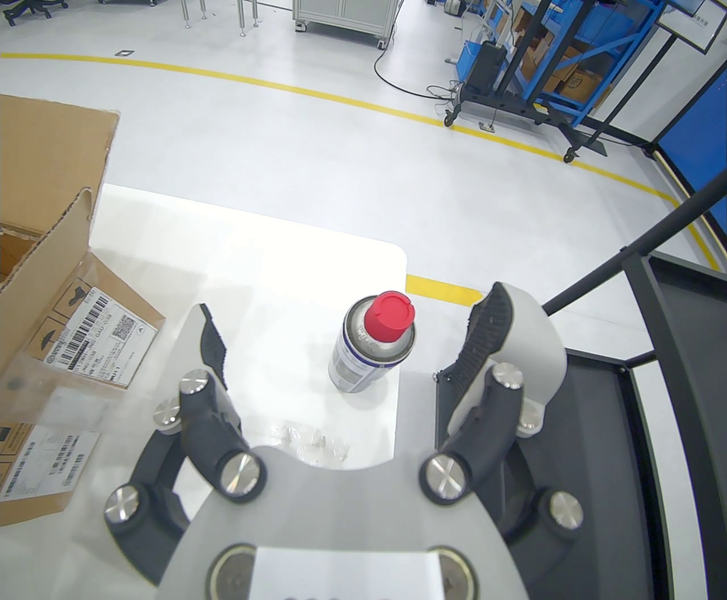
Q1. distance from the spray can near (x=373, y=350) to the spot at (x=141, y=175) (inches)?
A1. About 66.3 inches.

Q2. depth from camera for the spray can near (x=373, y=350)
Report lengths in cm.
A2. 21.9 centimeters, roughly.

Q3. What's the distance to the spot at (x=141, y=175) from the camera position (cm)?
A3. 133.5 centimeters or so.

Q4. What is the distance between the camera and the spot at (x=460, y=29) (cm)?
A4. I'd say 334.4 centimeters.

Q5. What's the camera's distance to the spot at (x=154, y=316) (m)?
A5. Roughly 0.338 meters.

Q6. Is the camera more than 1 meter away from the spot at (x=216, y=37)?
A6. Yes

